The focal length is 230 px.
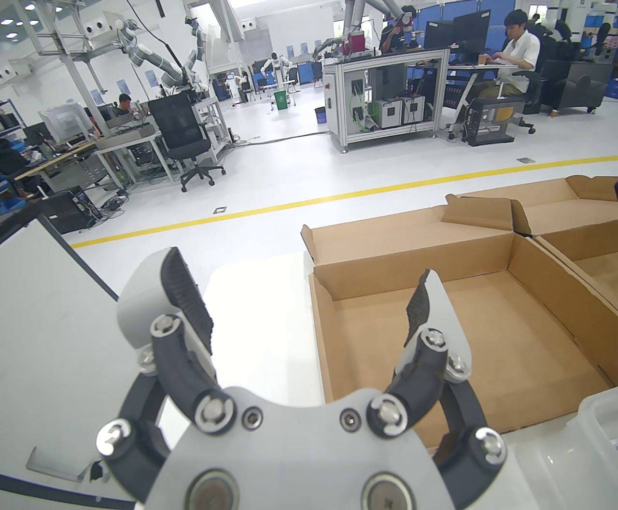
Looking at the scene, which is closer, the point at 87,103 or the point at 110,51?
the point at 87,103

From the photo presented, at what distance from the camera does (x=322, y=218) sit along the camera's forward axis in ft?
6.075

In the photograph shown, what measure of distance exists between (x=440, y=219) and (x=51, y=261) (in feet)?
2.697

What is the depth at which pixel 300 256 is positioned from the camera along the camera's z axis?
0.497 metres

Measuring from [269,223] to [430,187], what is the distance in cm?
140.4

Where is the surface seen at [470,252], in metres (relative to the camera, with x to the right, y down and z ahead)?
(0.260, -0.008, 0.346)

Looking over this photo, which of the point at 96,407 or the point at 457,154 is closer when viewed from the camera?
the point at 96,407

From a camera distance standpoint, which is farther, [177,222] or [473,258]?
[177,222]

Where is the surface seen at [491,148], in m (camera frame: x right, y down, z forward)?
(1.999, -1.158, 2.310)

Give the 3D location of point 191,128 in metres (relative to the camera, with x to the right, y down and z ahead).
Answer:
(-1.345, -1.580, 2.752)

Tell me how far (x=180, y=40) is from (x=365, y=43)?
9.204 feet

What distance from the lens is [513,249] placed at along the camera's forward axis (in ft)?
1.104

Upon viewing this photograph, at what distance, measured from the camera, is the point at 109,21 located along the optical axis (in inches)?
105.10

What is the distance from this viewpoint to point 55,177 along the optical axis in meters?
2.647

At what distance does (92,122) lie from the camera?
124.55 inches

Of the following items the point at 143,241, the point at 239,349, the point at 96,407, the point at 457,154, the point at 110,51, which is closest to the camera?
the point at 239,349

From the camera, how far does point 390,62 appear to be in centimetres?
231.4

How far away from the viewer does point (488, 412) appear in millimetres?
224

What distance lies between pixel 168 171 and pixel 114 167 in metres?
0.953

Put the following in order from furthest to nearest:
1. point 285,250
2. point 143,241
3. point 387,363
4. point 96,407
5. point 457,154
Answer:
point 457,154
point 143,241
point 285,250
point 96,407
point 387,363

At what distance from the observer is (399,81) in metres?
2.841

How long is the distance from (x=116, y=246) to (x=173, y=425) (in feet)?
8.158

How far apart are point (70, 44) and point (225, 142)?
2586 mm
